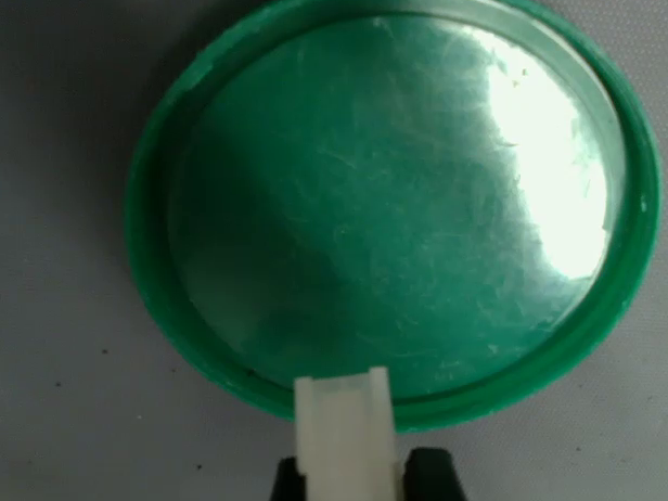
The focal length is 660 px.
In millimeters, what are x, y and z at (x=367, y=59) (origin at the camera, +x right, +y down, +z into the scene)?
(5, -29, 100)

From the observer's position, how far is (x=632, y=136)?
10.5 centimetres

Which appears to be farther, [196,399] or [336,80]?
[196,399]

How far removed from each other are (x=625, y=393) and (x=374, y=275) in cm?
6.4

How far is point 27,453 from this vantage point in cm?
14.8

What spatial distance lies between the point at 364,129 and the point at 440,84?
14 millimetres

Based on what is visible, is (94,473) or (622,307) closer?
(622,307)

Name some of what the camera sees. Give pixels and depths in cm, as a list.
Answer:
- white terminal [345, 435]: 9.7 cm

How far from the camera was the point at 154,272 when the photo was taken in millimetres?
116

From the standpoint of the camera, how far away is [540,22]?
0.095m

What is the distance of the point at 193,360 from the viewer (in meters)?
0.125

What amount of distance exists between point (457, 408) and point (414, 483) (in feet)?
0.122

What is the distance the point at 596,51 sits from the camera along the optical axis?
9.7 cm

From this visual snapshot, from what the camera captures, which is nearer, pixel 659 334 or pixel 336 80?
pixel 336 80

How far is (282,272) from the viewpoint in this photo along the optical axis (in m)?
0.118

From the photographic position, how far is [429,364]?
0.129 m

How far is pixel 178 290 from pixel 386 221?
4.0 centimetres

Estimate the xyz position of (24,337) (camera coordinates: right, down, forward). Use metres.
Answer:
(-0.061, 0.017, 0.131)
